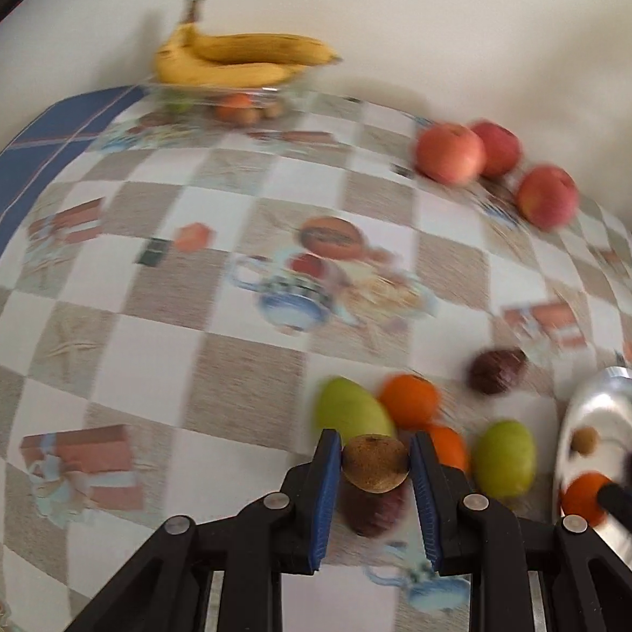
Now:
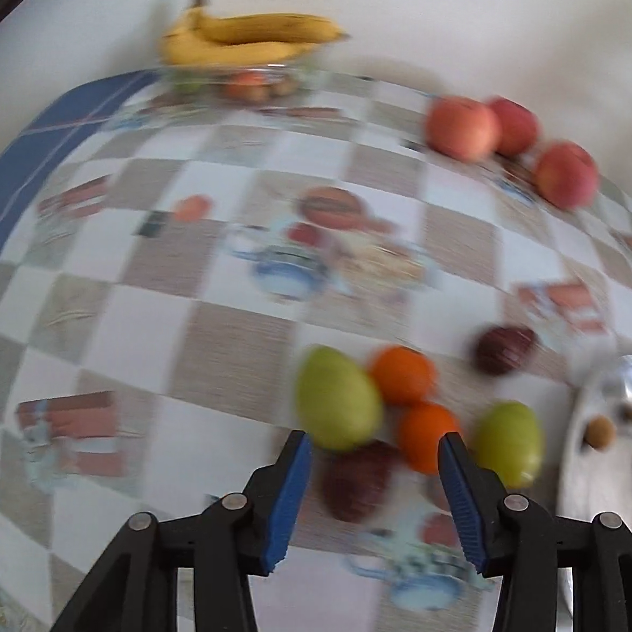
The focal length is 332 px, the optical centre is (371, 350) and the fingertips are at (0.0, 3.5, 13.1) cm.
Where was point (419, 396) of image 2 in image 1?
[426, 419]
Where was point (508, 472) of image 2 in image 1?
[506, 483]
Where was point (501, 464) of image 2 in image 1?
[499, 476]
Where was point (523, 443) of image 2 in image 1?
[519, 456]
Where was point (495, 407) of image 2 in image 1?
[492, 425]
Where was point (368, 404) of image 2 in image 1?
[383, 428]
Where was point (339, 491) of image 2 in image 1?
[358, 509]
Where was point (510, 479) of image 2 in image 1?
[508, 489]
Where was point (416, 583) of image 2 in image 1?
[430, 587]
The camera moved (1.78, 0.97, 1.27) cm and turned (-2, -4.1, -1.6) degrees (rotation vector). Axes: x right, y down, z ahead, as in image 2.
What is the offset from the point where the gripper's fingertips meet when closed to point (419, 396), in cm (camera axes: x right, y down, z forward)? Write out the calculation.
Same point in image 1: (426, 419)
Lens distortion: small
With the camera's turn undone = (426, 419) rotated by (2, 4.1, 1.6) degrees = (448, 410)
Shift in x = 448 − 419 = 29 px
Pixels from centre = 448 − 371 = 77 px
Depth = (focal length × move right − pixels from centre × move ahead) / shift = (332 × 1.78 − 77 × 1.27) / 29 = (590.96 − 97.79) / 29 = 493.17 / 29 = 17.0 cm
Right of the camera = (x − centre x) × depth / focal length = (419 − 371) × 17.0 / 332 = 2.5 cm
Down from the camera = (y − centre y) × depth / focal length = (396 − 350) × 17.0 / 332 = 2.4 cm
From the fingertips = (right, down, depth) − fingertips = (2.5, 2.4, 17.0) − (0.0, 3.5, 13.1) = (2.5, -1.1, 3.9) cm
If I closed now, would that point be between the fingertips? no
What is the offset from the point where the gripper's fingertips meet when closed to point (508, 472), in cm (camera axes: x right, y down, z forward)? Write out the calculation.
Same point in image 1: (506, 483)
Lens distortion: too large to triangulate
Depth ≈ 15.4 cm
Right of the camera ≈ 7.1 cm
Down from the camera ≈ 6.3 cm
From the fingertips = (right, down, depth) − fingertips = (7.1, 6.3, 15.4) − (0.0, 3.5, 13.1) = (7.1, 2.8, 2.3) cm
If I closed now, would that point be between the fingertips? no
